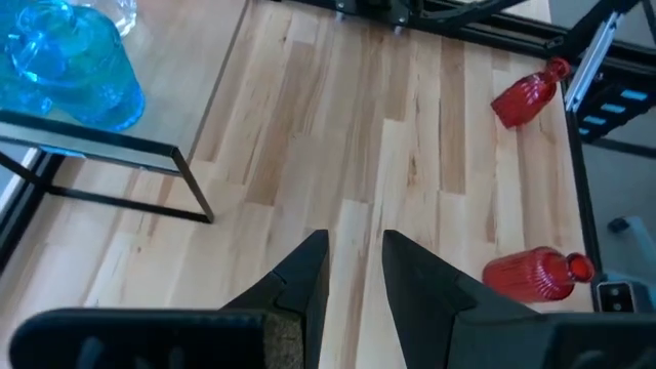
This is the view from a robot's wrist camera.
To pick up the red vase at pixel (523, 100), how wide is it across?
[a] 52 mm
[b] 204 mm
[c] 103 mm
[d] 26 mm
a
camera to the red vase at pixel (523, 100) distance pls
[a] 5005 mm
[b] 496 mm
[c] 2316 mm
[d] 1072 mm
b
